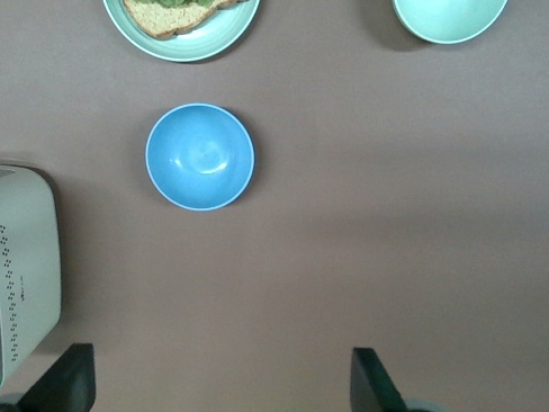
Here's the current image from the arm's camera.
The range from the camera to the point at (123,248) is 24.2 inches.
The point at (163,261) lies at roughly 24.4 inches from the camera.
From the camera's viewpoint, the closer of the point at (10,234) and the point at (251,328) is the point at (10,234).
